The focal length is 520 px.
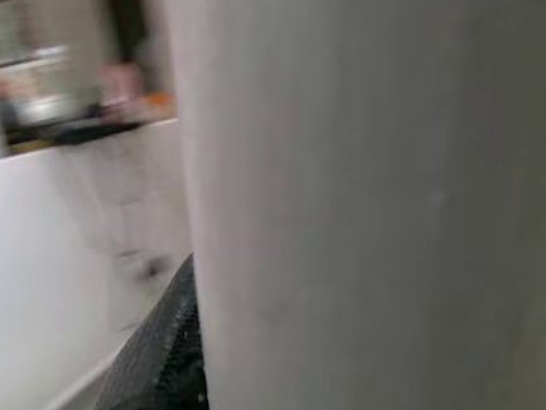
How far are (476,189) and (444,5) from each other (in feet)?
0.054

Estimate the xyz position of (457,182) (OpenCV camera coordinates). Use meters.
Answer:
(0.017, -0.002, 0.046)

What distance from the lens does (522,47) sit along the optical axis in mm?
41

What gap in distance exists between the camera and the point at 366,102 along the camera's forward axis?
0.045 meters

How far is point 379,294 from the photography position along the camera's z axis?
0.052m

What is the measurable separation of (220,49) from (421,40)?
0.019 metres

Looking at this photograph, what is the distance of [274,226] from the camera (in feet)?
0.175

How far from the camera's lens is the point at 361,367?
0.182 feet

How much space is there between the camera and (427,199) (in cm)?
4.7

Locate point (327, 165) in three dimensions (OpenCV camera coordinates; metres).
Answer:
(0.005, -0.004, 0.049)

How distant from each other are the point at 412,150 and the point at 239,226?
0.020 meters

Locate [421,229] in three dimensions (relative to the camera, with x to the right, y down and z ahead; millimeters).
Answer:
(14, 2, 49)

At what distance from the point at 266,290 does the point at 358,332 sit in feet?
0.035

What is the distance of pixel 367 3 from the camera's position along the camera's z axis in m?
0.042

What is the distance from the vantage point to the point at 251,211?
54 mm

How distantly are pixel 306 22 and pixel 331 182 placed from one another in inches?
0.58

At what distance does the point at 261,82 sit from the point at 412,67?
0.55 inches

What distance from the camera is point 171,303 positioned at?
7.3cm
